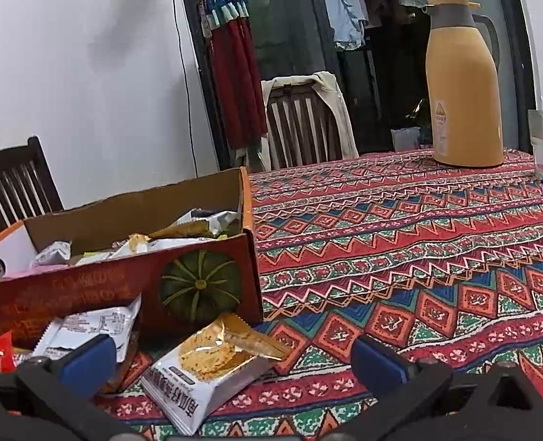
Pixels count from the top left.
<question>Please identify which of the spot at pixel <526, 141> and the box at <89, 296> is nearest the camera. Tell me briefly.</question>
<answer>The box at <89, 296> is closest.</answer>
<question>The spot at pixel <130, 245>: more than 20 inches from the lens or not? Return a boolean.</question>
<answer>False</answer>
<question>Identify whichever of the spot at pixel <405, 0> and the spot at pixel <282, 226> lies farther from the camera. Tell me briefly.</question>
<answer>The spot at pixel <405, 0>.</answer>
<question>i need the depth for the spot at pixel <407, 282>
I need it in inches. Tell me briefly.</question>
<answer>10.3 inches or so.</answer>
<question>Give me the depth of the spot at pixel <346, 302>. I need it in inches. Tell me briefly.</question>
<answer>Its depth is about 10.0 inches.</answer>
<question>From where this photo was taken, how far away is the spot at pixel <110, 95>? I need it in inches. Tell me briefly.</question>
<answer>Its depth is about 69.6 inches.</answer>
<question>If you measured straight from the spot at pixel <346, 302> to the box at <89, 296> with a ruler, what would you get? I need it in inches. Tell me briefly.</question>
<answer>Looks like 7.3 inches.</answer>
